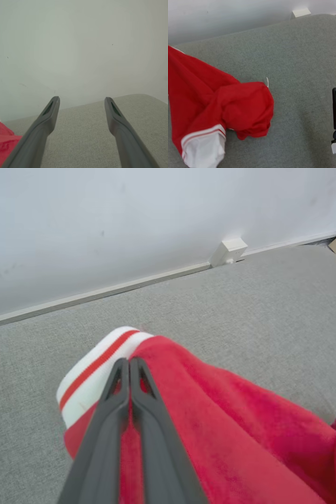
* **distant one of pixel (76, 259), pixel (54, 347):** pixel (76, 259)
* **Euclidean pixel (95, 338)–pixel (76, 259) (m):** 0.30
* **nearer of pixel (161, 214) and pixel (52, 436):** pixel (52, 436)
